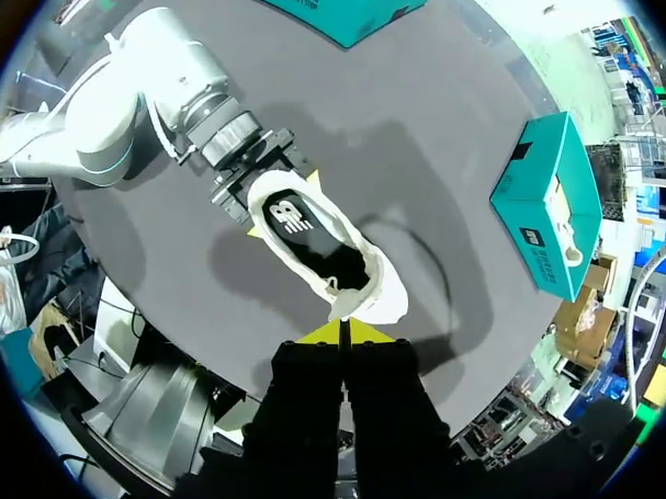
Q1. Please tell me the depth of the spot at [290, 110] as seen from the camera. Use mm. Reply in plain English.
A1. From the viewpoint of this photo, the spot at [290, 110] is 307 millimetres away.

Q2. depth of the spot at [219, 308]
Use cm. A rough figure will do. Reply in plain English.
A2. The estimated depth of the spot at [219, 308] from the camera is 35 centimetres.

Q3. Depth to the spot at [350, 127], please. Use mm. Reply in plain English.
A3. The estimated depth of the spot at [350, 127] from the camera is 326 millimetres.

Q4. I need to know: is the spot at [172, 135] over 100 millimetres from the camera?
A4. yes

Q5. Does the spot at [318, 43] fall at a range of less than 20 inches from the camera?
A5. yes

